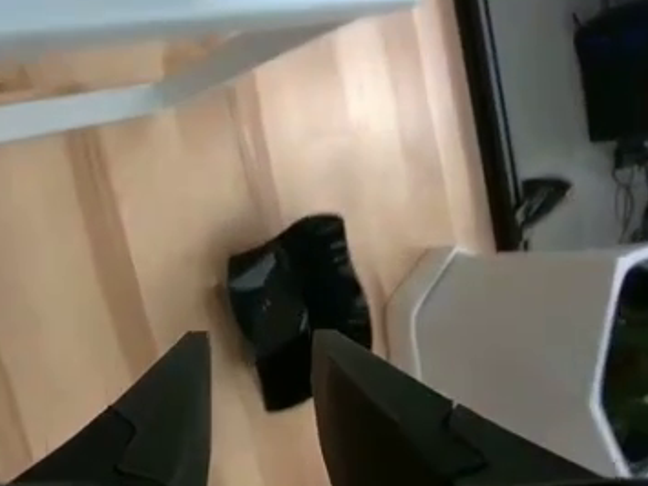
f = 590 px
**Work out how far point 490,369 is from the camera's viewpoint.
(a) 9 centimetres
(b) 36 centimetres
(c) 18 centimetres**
b

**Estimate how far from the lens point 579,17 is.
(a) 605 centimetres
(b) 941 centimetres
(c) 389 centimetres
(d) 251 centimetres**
d

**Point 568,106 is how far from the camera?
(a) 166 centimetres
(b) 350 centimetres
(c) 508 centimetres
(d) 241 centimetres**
d

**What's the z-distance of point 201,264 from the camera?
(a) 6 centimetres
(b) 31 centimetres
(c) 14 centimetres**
b

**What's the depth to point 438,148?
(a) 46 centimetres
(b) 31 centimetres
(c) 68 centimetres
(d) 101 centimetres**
a

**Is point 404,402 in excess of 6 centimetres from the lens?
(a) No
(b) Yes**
b

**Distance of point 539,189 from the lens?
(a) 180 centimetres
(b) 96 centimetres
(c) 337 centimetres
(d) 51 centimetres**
d

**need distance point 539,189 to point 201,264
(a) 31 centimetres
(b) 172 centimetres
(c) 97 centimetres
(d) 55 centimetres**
a

